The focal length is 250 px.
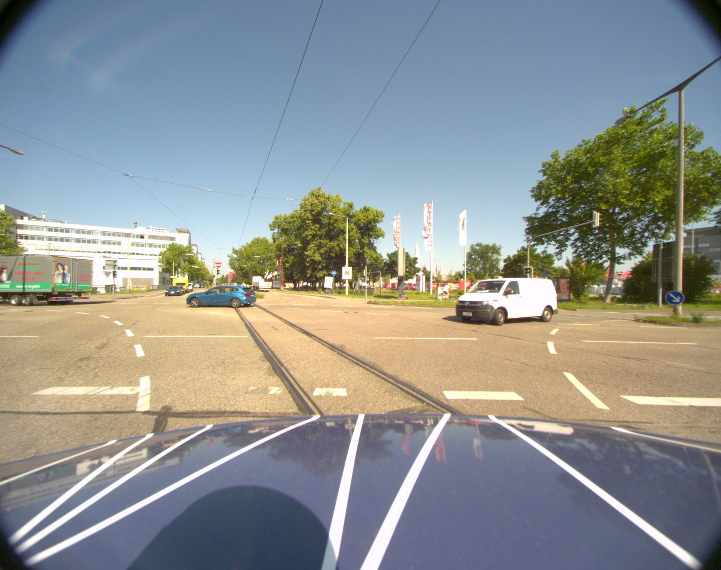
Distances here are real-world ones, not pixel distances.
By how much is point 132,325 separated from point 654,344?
18.6 m

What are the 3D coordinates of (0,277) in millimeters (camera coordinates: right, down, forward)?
(-27051, -757, 18924)

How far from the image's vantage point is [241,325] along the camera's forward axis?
10341 mm

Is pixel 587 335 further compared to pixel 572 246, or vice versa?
pixel 572 246

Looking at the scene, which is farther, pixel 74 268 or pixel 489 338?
pixel 74 268

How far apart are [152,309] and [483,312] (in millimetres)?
19051

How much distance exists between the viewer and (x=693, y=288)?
980 inches

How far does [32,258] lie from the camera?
61.2 ft

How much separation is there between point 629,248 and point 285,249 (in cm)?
6583

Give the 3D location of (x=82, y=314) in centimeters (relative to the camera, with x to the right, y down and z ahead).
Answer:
(-1497, 141, 1357)

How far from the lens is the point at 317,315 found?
13.8m

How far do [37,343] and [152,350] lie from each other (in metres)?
3.90

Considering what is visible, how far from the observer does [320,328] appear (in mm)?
9597

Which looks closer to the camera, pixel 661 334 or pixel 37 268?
pixel 661 334

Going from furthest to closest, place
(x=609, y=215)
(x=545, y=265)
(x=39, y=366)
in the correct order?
1. (x=545, y=265)
2. (x=609, y=215)
3. (x=39, y=366)

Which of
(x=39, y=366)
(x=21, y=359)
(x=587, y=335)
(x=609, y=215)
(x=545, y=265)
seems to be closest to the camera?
(x=39, y=366)

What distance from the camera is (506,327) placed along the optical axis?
10.1 meters

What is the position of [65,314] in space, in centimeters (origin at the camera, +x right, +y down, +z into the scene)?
(-1589, 140, 1357)

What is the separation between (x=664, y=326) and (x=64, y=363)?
1932 centimetres

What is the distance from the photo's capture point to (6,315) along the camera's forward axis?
13.2 m

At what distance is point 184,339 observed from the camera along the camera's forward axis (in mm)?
7733

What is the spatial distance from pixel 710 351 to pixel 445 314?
381 inches

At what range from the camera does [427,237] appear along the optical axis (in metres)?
31.3
